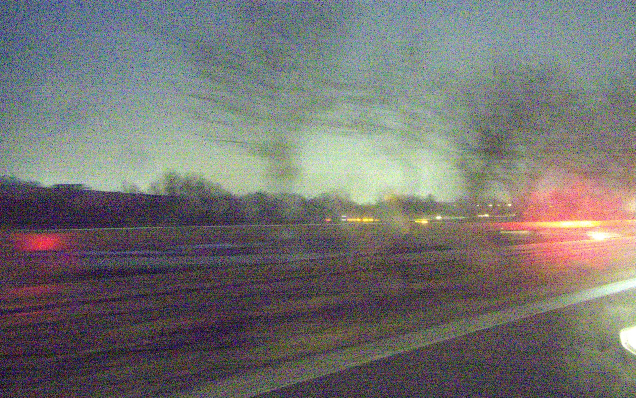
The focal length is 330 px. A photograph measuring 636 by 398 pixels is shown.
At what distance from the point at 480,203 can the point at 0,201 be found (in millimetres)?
89062

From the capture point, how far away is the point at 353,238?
14.7 feet

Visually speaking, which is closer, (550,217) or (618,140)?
(550,217)

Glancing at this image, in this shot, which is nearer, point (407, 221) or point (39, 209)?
point (407, 221)

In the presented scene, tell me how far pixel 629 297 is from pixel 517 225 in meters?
1.95

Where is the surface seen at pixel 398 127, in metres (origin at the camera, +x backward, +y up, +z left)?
(-11.35, 2.48, -2.71)

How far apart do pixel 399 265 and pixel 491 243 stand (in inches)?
90.3

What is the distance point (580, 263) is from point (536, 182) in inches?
440

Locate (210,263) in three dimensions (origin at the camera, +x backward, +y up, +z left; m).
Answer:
(-16.70, -3.05, 5.64)

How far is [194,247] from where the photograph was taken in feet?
11.3

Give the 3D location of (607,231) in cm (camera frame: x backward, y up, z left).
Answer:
(-870, -78, -765)

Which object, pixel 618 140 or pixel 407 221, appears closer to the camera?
pixel 407 221

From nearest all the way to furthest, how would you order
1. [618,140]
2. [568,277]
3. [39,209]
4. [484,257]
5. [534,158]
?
[484,257] < [568,277] < [534,158] < [618,140] < [39,209]

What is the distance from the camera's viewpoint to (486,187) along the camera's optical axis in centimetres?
1326

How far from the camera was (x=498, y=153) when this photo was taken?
13.2m

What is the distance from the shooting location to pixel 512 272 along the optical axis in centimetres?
667

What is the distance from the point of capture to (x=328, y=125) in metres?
7.50

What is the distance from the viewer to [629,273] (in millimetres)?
7123

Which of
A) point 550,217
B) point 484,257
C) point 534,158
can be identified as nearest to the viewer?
point 484,257

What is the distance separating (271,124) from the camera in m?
8.52

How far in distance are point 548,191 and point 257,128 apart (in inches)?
651

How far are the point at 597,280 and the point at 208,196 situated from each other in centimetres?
5355

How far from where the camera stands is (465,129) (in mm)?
13600
